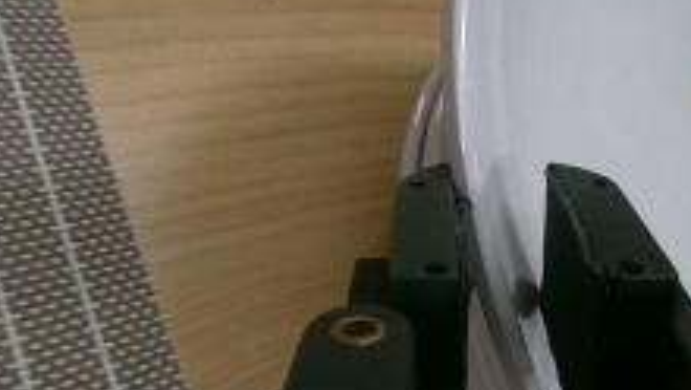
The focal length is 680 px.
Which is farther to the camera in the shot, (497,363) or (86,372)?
(86,372)

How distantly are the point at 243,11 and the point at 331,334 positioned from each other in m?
0.13

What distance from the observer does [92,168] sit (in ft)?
0.47

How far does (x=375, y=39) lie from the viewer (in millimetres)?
204

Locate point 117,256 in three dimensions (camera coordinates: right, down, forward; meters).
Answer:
(-0.043, 0.012, 0.139)

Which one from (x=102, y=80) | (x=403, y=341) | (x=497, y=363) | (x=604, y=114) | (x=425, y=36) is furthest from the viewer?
(x=425, y=36)

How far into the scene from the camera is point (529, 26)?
160mm

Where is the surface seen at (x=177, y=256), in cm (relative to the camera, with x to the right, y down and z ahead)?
(-3.4, 1.3, 14.6)

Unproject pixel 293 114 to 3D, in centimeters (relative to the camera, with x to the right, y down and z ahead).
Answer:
(-1.3, -2.0, 17.7)

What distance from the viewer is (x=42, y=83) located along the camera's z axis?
0.14 meters

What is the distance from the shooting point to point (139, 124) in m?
0.15

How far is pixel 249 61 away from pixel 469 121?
0.298 ft

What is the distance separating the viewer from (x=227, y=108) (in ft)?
0.55

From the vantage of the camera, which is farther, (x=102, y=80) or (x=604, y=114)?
(x=604, y=114)

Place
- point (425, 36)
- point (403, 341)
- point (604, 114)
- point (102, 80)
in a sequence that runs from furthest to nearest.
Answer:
1. point (425, 36)
2. point (604, 114)
3. point (102, 80)
4. point (403, 341)

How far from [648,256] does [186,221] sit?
4.01 inches

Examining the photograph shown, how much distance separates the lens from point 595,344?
0.07m

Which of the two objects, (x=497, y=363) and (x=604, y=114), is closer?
(x=497, y=363)

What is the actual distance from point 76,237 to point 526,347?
3.43 inches

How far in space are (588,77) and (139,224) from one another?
0.374 ft

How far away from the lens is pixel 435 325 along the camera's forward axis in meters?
0.08

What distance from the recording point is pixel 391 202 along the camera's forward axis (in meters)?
0.18

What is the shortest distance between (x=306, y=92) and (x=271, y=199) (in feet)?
0.11
